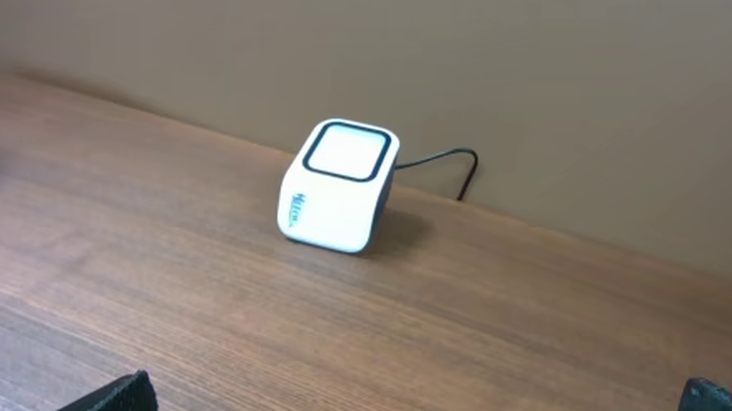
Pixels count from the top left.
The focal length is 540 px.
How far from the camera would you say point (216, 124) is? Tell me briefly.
Roughly 763 mm from the viewpoint.
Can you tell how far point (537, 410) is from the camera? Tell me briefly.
354 mm from the camera.
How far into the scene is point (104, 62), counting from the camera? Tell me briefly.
798 mm.
